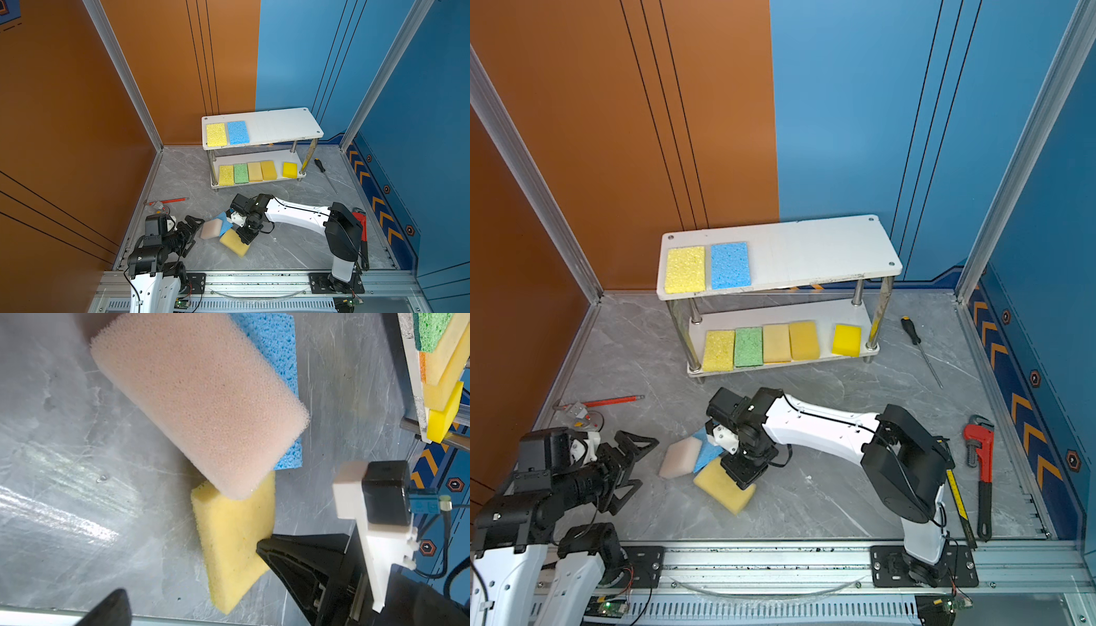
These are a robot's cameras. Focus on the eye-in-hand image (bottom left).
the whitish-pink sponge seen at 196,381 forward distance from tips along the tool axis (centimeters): 9.2
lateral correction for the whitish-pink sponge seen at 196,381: left
